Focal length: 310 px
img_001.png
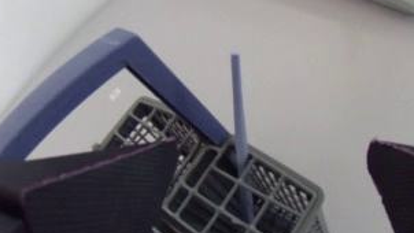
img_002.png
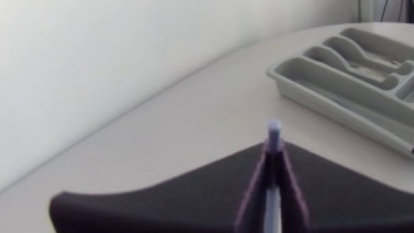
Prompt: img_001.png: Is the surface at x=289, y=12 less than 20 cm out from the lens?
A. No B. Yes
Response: A.

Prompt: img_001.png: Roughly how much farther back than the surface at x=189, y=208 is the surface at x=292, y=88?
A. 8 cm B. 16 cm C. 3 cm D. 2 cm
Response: B.

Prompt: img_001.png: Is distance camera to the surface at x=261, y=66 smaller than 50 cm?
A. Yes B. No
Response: A.

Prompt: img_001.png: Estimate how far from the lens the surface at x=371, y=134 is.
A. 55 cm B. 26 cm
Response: B.

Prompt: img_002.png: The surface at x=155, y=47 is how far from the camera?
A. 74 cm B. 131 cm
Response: A.

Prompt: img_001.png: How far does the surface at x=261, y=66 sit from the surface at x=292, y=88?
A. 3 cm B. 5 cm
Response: B.

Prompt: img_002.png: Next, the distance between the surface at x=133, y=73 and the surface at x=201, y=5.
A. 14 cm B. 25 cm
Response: B.

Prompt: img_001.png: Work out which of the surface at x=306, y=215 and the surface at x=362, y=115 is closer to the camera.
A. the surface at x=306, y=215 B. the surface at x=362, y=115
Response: A.

